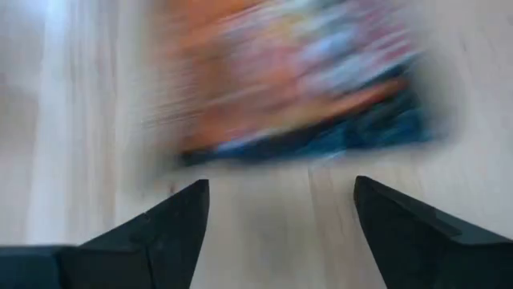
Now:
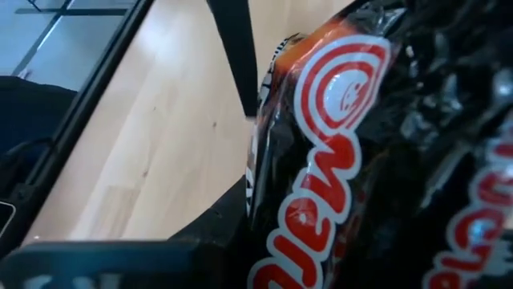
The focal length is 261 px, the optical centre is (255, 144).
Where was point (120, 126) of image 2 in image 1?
out of view
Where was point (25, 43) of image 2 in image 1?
out of view
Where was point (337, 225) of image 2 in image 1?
moved
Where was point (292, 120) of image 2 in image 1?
moved
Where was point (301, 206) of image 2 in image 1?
moved
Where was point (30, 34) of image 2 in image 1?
out of view
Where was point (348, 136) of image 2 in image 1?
out of view
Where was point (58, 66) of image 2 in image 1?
out of view
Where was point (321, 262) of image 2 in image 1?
moved
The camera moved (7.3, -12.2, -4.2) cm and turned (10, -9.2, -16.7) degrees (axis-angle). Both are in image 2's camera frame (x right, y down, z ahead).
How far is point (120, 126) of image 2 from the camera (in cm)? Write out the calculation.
Match in image 1: out of view, so can't triangulate
Estimated depth: about 25.5 cm
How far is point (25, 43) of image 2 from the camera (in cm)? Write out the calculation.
Match in image 1: out of view, so can't triangulate
Estimated depth: about 164.6 cm
